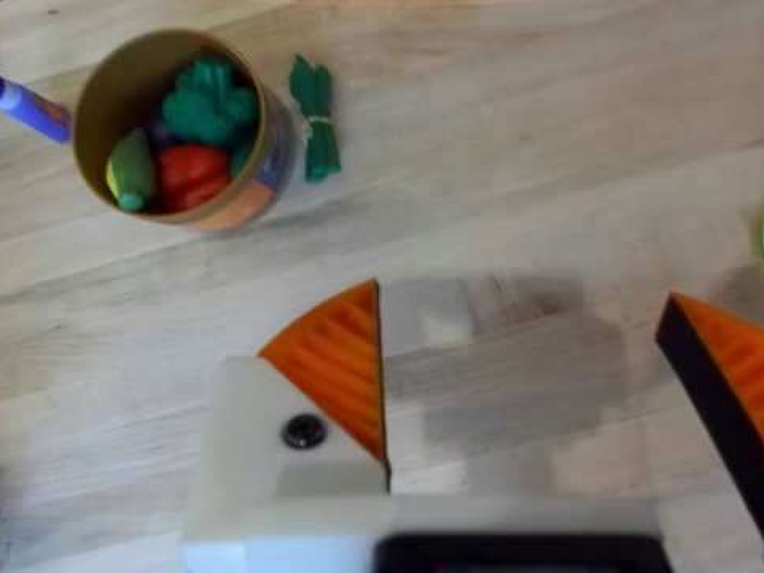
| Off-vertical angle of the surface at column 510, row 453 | 90 deg |
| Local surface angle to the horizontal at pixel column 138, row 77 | 79 deg |
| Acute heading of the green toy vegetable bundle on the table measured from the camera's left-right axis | 84 deg |
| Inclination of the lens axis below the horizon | 81 deg |
